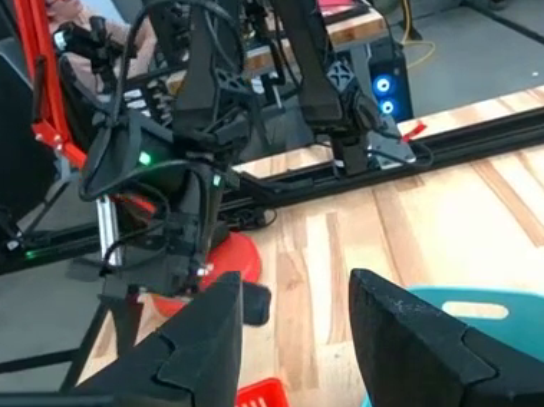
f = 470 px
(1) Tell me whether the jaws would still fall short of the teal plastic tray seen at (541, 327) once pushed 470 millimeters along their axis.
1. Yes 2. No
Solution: 2
